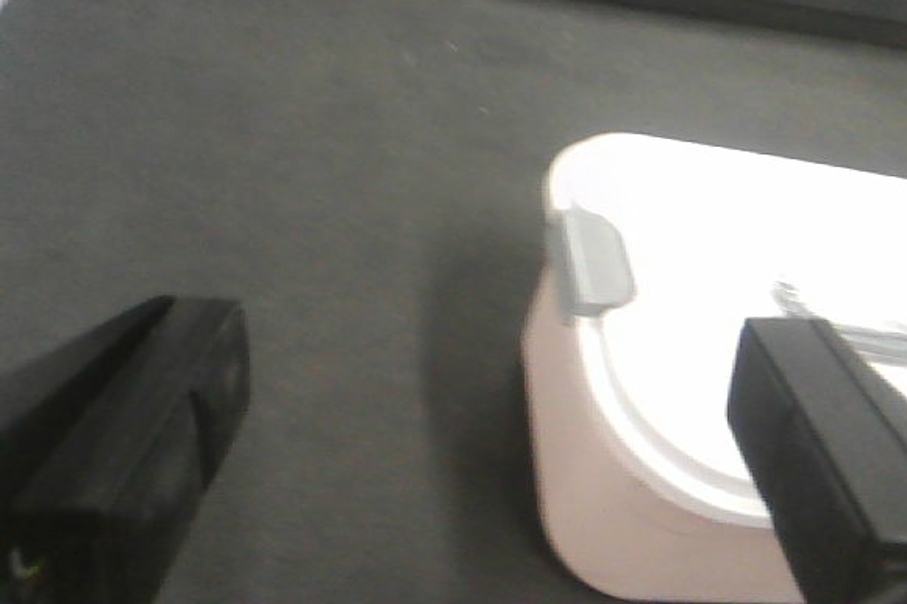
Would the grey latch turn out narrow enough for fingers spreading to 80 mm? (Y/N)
Y

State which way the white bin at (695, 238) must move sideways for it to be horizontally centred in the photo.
left

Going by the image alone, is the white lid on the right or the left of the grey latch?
right

